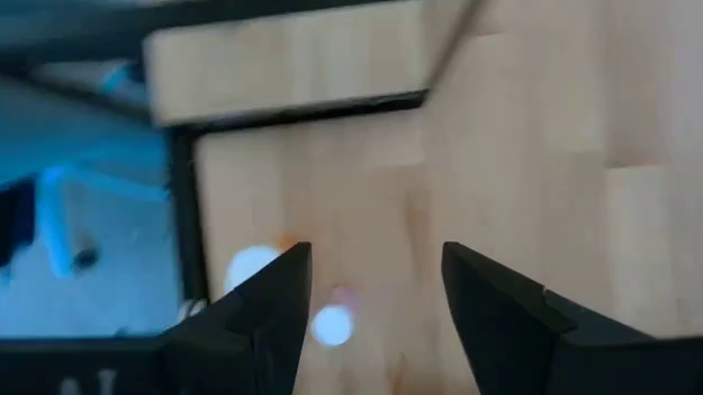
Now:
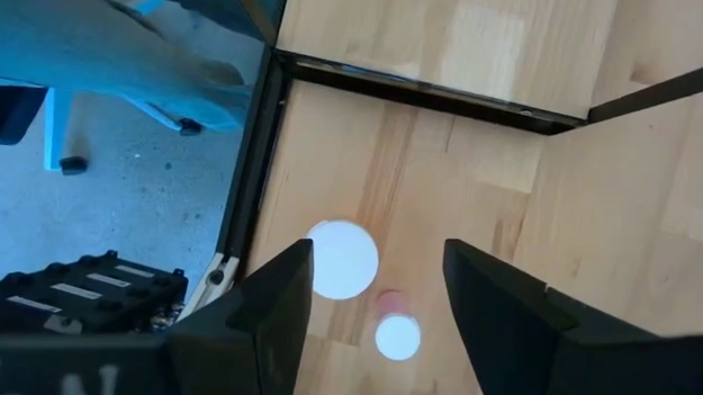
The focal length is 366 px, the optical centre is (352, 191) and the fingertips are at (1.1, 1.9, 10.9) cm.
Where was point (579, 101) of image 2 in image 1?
[412, 73]
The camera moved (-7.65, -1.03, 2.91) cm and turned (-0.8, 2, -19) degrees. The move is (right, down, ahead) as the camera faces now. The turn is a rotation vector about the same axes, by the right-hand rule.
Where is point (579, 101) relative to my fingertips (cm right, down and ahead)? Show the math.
In image 1: (412, 73)
Lens distortion: small
Corrected for the turn = (412, 73) rotated by (0.8, -2, 19) degrees = (435, 92)
Parallax in x = 435 - 579 = -144 px
Pixels from centre = 435 - 352 = 83 px
Depth = (focal length · move right - pixels from centre · move ahead) / parallax = (366 · (-7.65) - 83 · 2.91) / (-144) = (-2799.9 - 241.53) / (-144) = -3041.43 / (-144) = 21.1 cm
Right of the camera ≈ 13.3 cm
Down from the camera ≈ -5.3 cm
Offset = (right, down, depth) - fingertips = (13.3, -5.3, 21.1) - (1.1, 1.9, 10.9) = (12.2, -7.2, 10.2) cm
Is that point where the fingertips would close? no
